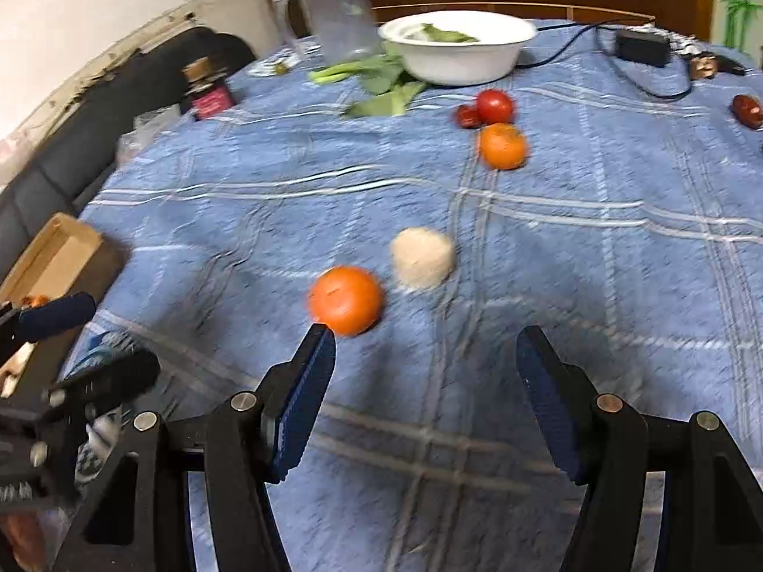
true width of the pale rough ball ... 1.2 in
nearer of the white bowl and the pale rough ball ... The pale rough ball
